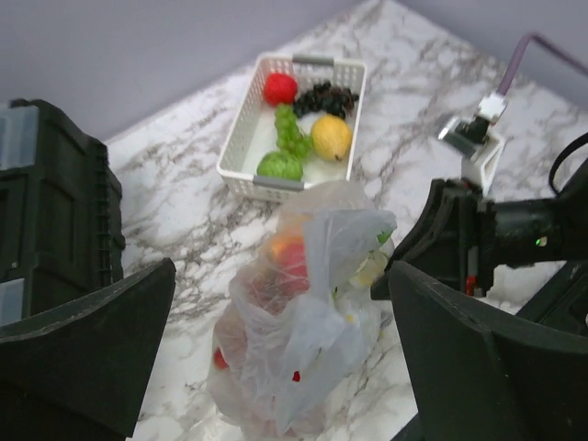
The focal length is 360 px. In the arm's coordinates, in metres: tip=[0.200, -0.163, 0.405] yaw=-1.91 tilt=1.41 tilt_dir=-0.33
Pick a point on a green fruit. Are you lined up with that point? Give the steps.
Green fruit: pixel (278, 164)
Where the gripper would land if lowered straight down: (304, 384)
Offset right in the image ≈ -0.036 m
Offset up in the image ≈ 0.313 m
Image right, in the arm's axes = (cos(yaw), sin(yaw)) = (cos(-1.91), sin(-1.91)) = (-0.333, -0.943)
Image up, in the arm's axes = (-sin(yaw), cos(yaw)) = (0.943, -0.333)
Move = offset right × image right + offset up × image up = -0.036 × (-0.333, -0.943) + 0.313 × (0.943, -0.333) = (0.307, -0.070) m
Target = tip + move = (0.200, -0.163) + (0.307, -0.070) = (0.507, -0.233) m
Distance to move = √(0.307² + (-0.070)²) = 0.315 m
Lined up (within 0.02 m)? 0.315 ≥ 0.02, so no
